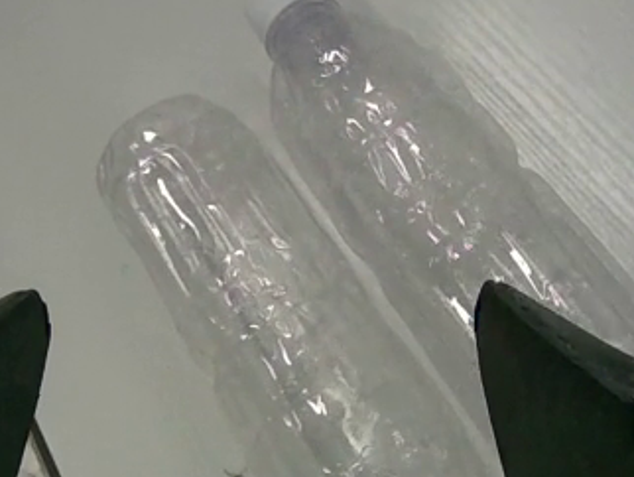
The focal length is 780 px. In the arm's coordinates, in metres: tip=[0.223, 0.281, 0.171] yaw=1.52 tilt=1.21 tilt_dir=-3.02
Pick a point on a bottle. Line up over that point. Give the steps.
Bottle: at (359, 448)
Spot straight below the gripper: (436, 365)
Offset right in the picture ≈ -0.024 m
Offset up in the picture ≈ -0.027 m
Picture right, in the arm's axes = (cos(yaw), sin(yaw)) = (cos(1.52), sin(1.52)) = (0.051, 0.999)
Picture up, in the arm's axes = (-sin(yaw), cos(yaw)) = (-0.999, 0.051)
Move = offset right × picture right + offset up × picture up = -0.024 × (0.051, 0.999) + (-0.027) × (-0.999, 0.051) = (0.026, -0.025) m
Goal = tip + move = (0.223, 0.281) + (0.026, -0.025) = (0.249, 0.256) m
Length of the move = √(0.026² + (-0.025)²) = 0.036 m
Already lined up (within 0.02 m)? 0.036 ≥ 0.02, so no
